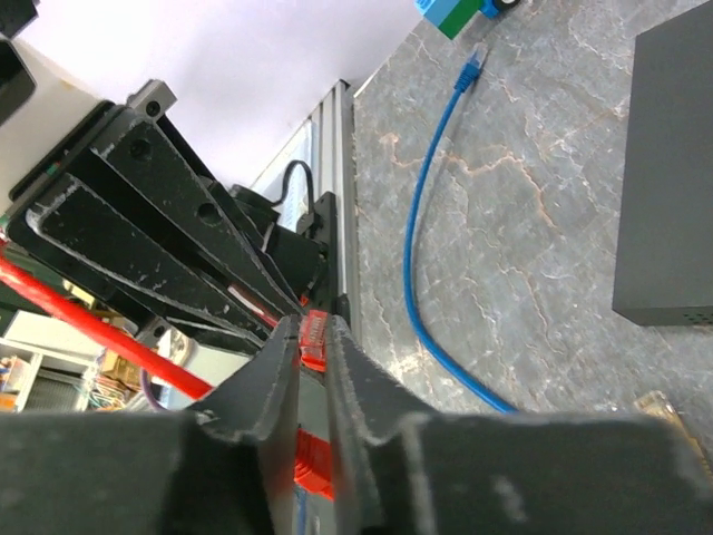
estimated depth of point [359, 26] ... 62.0 cm
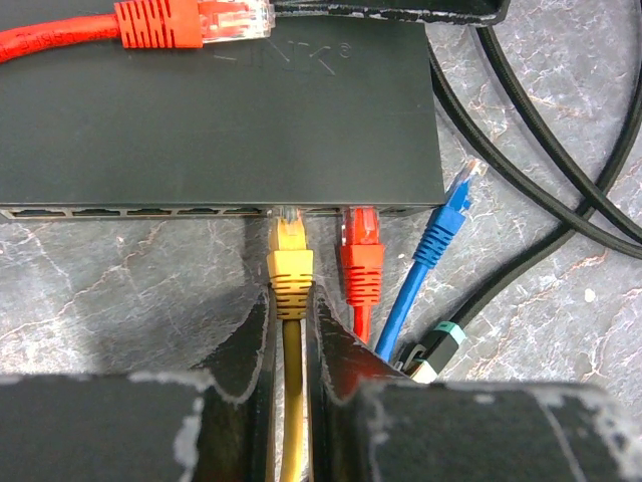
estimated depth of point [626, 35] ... 26.4 cm
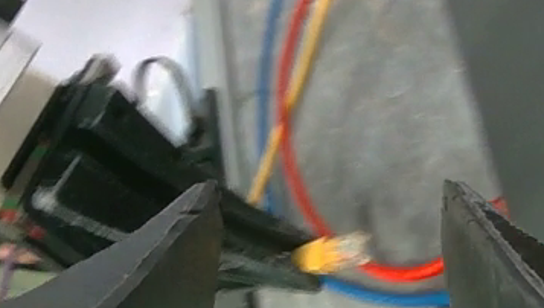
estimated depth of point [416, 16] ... 31.9 cm
